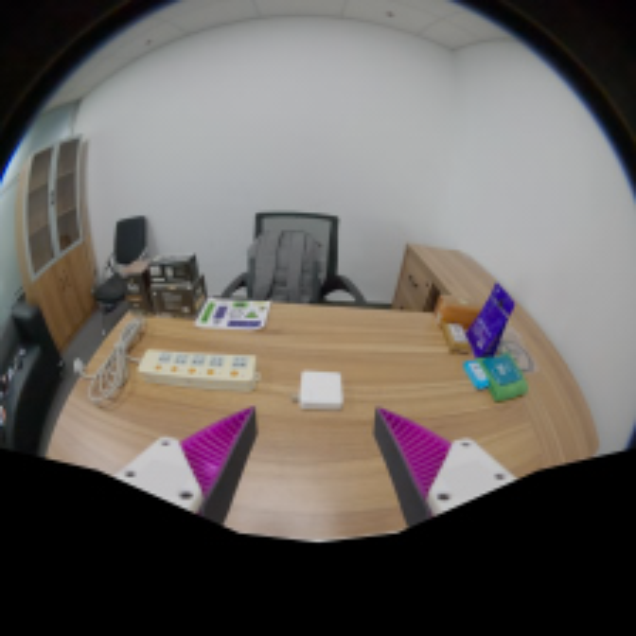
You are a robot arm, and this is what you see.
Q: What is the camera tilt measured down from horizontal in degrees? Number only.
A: 36
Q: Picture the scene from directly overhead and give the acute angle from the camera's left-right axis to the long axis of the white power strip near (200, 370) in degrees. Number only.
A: 5
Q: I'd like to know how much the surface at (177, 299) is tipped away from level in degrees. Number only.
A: 87
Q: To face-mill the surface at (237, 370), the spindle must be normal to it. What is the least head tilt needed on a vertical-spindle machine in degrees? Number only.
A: 2
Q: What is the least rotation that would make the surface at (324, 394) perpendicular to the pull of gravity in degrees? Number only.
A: 2
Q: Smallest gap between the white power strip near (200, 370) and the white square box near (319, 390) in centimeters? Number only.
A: 8.2
